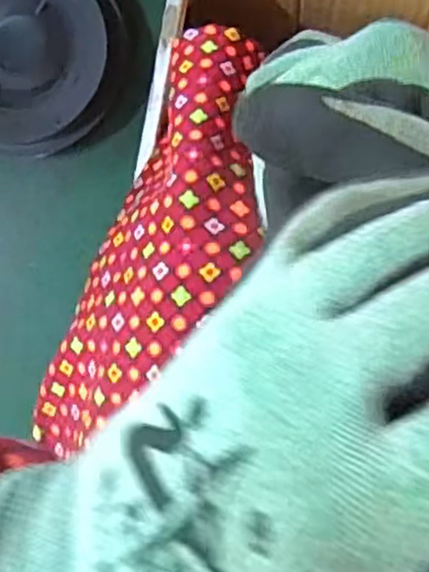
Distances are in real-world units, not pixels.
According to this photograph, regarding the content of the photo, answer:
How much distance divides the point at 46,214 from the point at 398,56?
28.2 centimetres

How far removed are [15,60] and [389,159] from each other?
289mm

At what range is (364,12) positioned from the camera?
1.499ft

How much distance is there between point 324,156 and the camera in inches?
7.63

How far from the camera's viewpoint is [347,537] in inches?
4.20

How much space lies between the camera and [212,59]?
1.155 feet

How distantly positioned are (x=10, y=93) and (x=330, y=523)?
0.363 metres

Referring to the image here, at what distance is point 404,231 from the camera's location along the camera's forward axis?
14.1 centimetres

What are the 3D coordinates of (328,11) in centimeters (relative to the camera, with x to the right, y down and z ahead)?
(7.5, -18.0, 46.2)

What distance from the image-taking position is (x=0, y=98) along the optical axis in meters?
0.413

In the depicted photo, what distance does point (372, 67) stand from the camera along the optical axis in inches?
8.25

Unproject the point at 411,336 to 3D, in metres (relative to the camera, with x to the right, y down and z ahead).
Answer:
(0.031, 0.007, 0.119)

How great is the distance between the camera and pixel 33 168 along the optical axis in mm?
436

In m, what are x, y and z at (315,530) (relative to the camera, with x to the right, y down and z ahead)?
(0.014, 0.033, 0.108)

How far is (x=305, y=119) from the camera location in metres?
0.192

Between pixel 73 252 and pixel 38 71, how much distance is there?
0.363 feet

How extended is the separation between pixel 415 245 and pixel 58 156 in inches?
13.12
